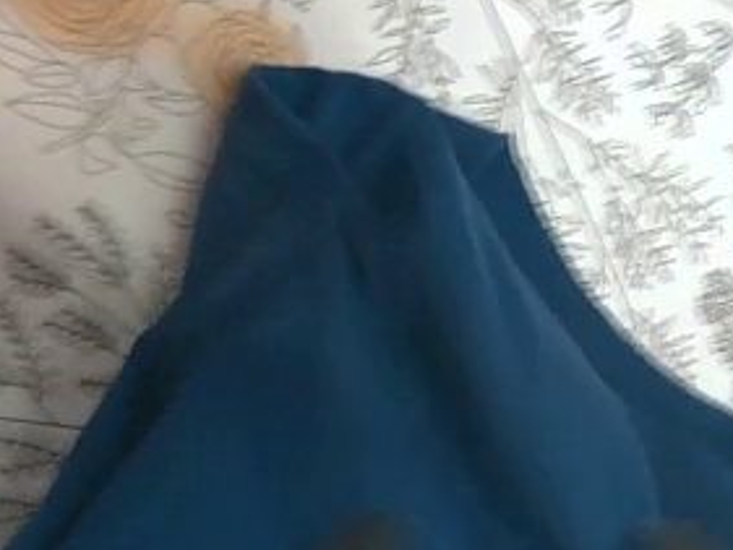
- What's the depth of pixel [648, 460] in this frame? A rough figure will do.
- 275 mm.
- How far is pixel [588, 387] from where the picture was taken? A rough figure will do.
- 265 mm.
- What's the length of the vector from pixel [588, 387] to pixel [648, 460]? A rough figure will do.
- 31 mm.
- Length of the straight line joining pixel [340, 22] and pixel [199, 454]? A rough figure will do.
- 114 mm.
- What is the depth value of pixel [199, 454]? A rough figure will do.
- 242 mm.
